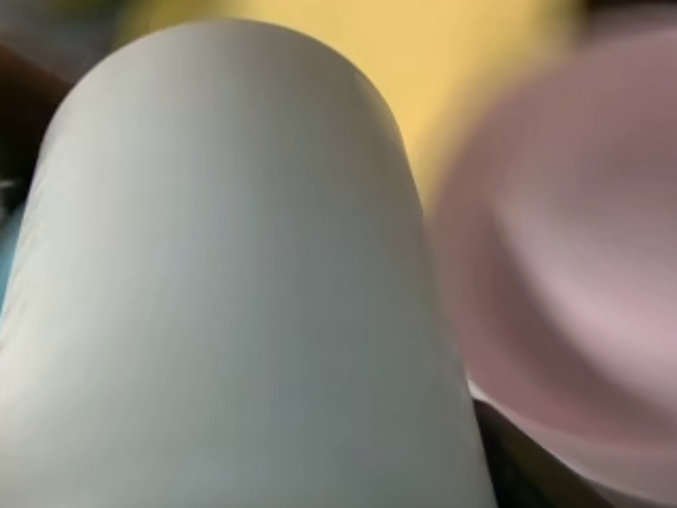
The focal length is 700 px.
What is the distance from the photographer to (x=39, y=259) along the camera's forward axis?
8.2cm

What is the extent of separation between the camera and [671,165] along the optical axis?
9.27 inches

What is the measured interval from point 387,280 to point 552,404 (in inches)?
5.60

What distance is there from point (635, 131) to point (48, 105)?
0.906ft

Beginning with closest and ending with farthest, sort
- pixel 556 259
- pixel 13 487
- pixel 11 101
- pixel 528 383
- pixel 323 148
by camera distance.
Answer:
pixel 13 487
pixel 323 148
pixel 528 383
pixel 556 259
pixel 11 101

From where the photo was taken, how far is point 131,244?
76mm

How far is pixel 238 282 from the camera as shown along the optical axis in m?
0.073

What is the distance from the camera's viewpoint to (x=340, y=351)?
0.241 feet

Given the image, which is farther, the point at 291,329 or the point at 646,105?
the point at 646,105

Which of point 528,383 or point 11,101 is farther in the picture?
point 11,101

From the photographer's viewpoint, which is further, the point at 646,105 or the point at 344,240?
the point at 646,105

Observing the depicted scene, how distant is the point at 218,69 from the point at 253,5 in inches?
9.22

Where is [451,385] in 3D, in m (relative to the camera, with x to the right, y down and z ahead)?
(0.013, 0.015, 0.085)

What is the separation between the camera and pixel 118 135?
0.290 feet

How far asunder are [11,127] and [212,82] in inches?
12.41

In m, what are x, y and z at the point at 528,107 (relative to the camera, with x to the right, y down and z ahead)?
(0.057, -0.045, 0.224)

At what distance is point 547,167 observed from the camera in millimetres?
241

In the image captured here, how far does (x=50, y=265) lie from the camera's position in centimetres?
7.9

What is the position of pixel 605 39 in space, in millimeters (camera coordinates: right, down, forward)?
(73, -60, 207)

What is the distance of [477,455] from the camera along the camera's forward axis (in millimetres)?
85

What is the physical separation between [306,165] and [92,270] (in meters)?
0.029

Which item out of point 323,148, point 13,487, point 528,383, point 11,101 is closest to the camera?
point 13,487

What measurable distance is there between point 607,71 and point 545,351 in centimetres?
8.5
